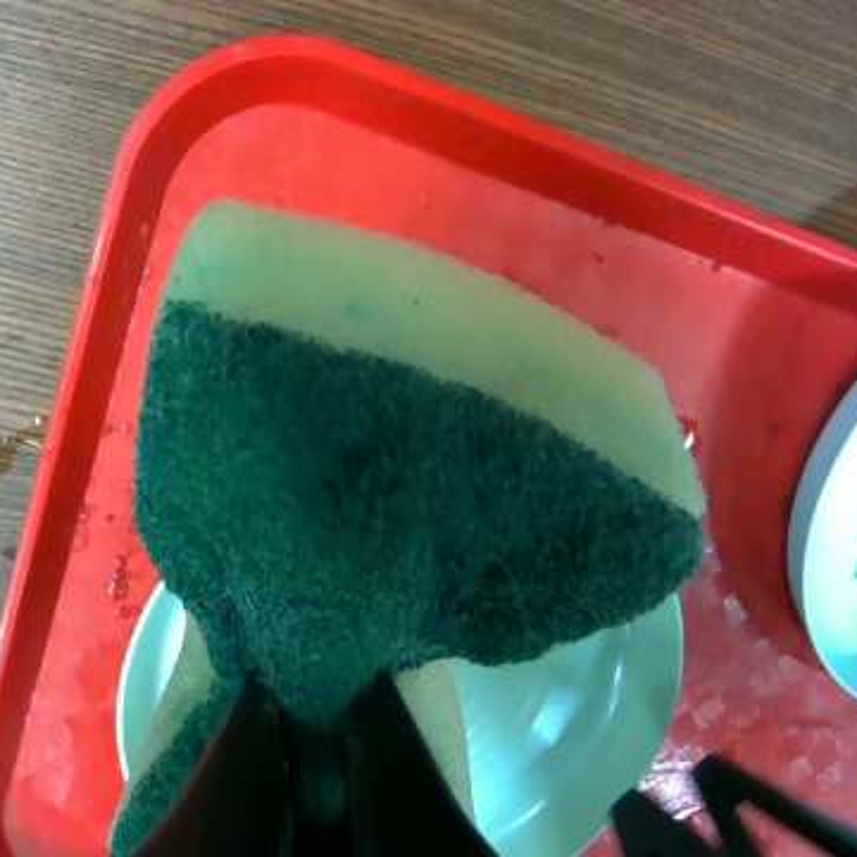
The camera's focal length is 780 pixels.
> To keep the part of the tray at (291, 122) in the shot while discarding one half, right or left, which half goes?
right
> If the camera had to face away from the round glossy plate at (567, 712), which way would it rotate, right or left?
left
